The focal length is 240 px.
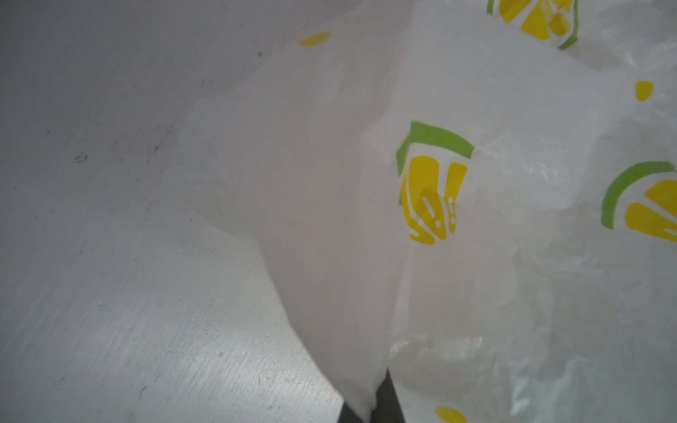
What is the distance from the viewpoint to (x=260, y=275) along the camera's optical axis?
18.2 cm

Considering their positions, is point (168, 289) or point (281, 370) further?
point (281, 370)

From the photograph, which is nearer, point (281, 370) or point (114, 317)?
point (114, 317)

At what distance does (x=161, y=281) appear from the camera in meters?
0.155

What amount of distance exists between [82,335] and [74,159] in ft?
0.311

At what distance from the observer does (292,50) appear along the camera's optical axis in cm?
18.1

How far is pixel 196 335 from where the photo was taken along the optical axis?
0.166 meters

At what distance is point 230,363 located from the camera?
0.581 feet

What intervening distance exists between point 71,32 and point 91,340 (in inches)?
6.45

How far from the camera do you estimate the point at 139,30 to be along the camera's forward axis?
146 millimetres

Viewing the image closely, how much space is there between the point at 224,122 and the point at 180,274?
0.101 metres

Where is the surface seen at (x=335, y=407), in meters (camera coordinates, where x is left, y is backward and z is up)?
(0.018, -0.217, -0.157)

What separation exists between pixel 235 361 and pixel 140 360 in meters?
0.057

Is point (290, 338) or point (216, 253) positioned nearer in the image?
point (216, 253)

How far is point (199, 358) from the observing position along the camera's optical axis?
0.549 feet

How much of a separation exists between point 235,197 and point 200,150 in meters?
0.036

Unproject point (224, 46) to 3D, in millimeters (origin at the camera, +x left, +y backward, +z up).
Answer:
(91, -166, 116)

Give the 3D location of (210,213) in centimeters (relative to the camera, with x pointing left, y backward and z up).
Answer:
(10.1, -16.4, 0.7)

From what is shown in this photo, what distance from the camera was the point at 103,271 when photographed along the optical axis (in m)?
0.142

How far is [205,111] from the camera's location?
0.527ft

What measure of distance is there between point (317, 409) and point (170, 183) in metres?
0.205
